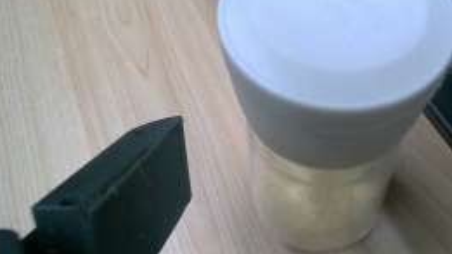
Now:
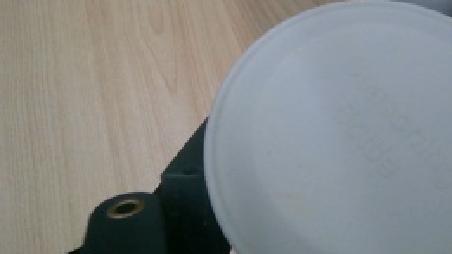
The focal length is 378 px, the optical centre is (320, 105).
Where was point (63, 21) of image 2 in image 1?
[29, 23]
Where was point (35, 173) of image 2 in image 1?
[8, 163]
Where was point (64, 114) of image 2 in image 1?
[36, 106]
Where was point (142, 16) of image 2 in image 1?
[110, 12]
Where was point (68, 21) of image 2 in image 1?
[34, 22]
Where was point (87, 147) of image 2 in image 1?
[62, 134]
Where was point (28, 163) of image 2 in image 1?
[0, 154]
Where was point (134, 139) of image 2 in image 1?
[110, 121]
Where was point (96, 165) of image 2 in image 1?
[72, 148]
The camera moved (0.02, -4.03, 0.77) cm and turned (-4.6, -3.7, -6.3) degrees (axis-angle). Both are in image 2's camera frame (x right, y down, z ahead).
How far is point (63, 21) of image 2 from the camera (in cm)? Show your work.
In image 1: (29, 23)
Lens distortion: small
Corrected for the turn = (29, 23) rotated by (4.6, 3.7, 6.3) degrees = (72, -35)
Parallax in y = -35 - 21 = -56 px
Pixels from centre = -35 - 105 = -140 px
Depth = (focal length * move down - pixels from centre * move ahead) / parallax = (378 * (-4.03) - (-140) * 0.77) / (-56) = (-1523.34 - (-107.8)) / (-56) = -1415.54 / (-56) = 25.3 cm
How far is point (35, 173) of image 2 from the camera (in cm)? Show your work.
In image 1: (8, 163)
Lens distortion: small
Corrected for the turn = (8, 163) rotated by (4.6, 3.7, 6.3) degrees = (46, 99)
Parallax in y = 99 - 173 = -74 px
Pixels from centre = 99 - 105 = -6 px
Depth = (focal length * move down - pixels from centre * move ahead) / parallax = (378 * (-4.03) - (-6) * 0.77) / (-74) = (-1523.34 - (-4.62)) / (-74) = -1518.72 / (-74) = 20.5 cm
